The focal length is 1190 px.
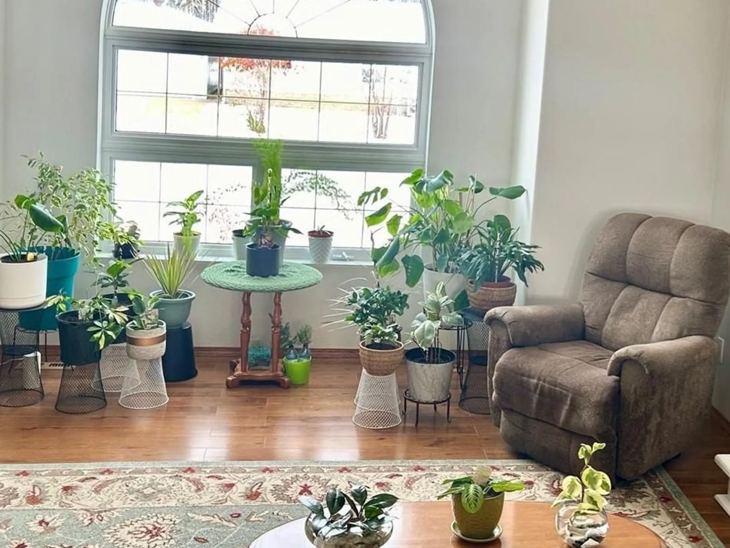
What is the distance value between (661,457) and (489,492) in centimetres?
187

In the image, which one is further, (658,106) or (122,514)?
(658,106)

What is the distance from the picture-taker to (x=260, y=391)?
579 cm

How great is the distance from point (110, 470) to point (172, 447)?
37 centimetres

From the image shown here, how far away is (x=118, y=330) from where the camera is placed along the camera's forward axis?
17.7ft

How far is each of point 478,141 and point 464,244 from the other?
662mm

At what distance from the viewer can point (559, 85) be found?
5.79 meters

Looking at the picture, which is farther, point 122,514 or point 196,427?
point 196,427

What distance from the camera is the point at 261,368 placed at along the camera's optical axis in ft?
19.5

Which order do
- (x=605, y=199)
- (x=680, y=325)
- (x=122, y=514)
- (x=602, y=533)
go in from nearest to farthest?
1. (x=602, y=533)
2. (x=122, y=514)
3. (x=680, y=325)
4. (x=605, y=199)

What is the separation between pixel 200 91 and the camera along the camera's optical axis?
6324 millimetres

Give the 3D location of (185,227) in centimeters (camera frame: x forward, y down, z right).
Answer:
(603, -24, -92)

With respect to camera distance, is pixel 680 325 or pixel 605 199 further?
pixel 605 199

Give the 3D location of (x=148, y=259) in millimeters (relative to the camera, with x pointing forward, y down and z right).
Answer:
(5892, -71, -1079)

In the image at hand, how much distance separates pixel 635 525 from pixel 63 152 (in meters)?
3.92

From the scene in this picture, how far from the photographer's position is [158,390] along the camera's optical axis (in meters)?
5.54

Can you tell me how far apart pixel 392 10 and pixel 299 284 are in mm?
1626

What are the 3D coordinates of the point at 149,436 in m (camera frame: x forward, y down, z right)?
(5.05, 0.70, -0.92)

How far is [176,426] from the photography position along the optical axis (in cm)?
520

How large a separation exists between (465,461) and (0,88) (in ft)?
10.0

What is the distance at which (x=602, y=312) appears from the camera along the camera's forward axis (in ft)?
17.6

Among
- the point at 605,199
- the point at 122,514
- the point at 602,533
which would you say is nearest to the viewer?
the point at 602,533

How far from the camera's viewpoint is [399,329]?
5.43 m
